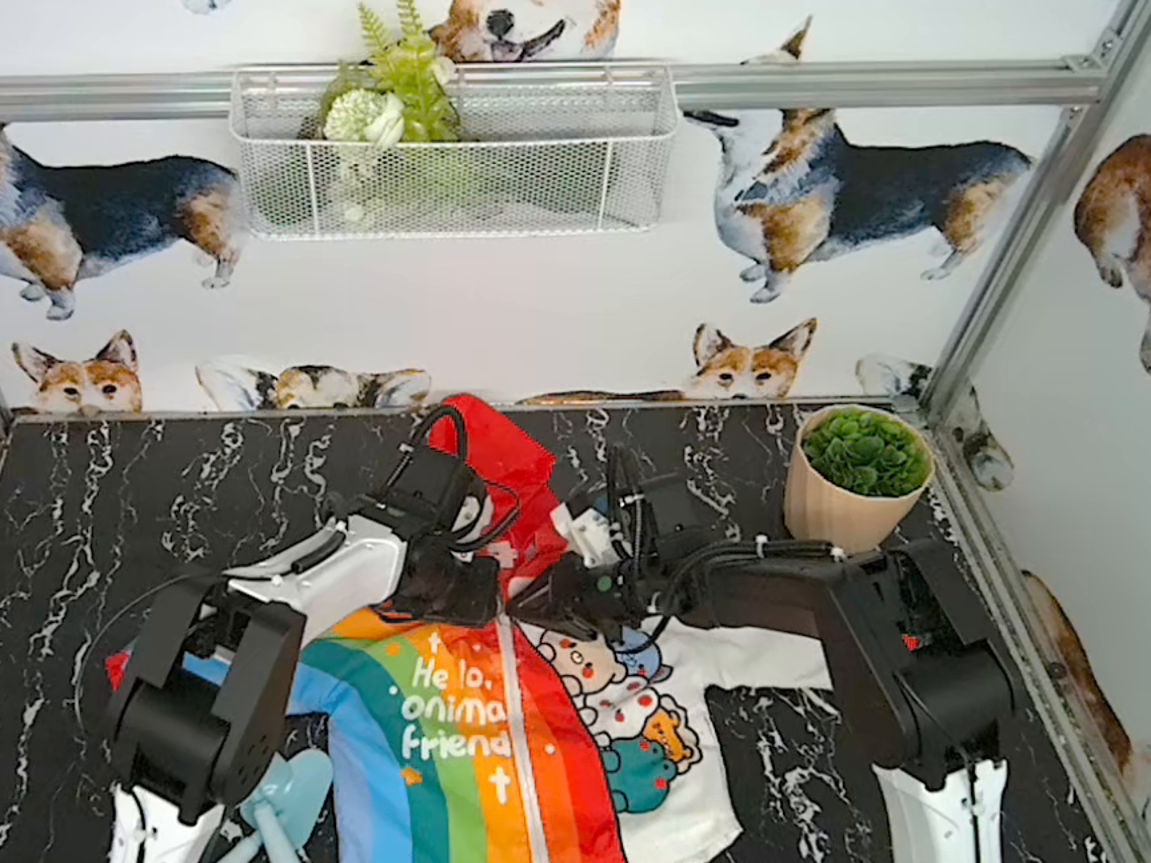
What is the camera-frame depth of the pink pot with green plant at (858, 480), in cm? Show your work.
Physical span ≈ 14.4 cm
Edges: (786, 480), (930, 480)
Span in pixels = 930 − 786 = 144 px
Focal length ≈ 1000 px
Distance from the camera = focal length × physical span ÷ span in pixels = 1000 × 14.4 ÷ 144 = 100.0 cm
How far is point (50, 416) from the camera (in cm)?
125.9
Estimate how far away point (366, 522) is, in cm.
78.2
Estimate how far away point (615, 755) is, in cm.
91.5
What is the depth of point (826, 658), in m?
0.628
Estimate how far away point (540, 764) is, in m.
0.926
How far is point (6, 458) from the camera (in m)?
1.225
